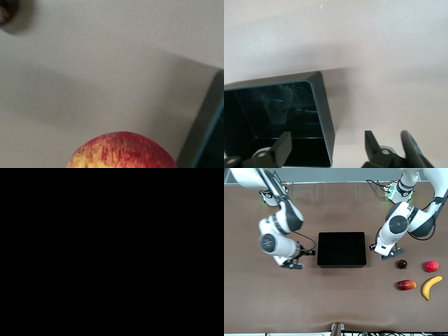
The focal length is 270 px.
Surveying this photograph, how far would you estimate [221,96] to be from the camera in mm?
229

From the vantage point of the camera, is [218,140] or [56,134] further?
[56,134]

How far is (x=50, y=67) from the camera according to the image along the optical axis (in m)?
0.352

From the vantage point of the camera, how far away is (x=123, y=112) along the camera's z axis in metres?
0.344

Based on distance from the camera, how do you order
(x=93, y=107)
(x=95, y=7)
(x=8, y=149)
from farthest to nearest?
(x=8, y=149) > (x=93, y=107) > (x=95, y=7)

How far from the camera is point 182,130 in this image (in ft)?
1.095

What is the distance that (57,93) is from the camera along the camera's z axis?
35.7cm

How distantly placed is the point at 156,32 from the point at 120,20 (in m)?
0.045

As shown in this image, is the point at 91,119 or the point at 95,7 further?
the point at 91,119

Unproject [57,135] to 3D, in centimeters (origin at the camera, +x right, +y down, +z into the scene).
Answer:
(-7.3, 7.1, 36.9)

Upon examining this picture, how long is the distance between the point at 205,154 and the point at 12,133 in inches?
10.38

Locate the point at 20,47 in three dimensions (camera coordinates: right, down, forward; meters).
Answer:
(-0.115, -0.045, 0.355)

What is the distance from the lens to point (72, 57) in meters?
0.344

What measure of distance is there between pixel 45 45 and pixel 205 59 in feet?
0.649

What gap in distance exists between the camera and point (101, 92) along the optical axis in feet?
1.132

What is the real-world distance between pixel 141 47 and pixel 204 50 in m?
0.075

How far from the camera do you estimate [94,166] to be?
12.7 centimetres

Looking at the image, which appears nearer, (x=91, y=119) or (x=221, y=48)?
(x=221, y=48)

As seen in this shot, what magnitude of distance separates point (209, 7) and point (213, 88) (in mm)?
93

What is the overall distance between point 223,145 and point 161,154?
224mm

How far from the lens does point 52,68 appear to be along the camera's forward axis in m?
0.352

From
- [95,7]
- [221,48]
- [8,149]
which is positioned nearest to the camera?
[221,48]

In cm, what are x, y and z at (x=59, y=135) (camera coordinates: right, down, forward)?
(-7.0, 7.1, 36.8)
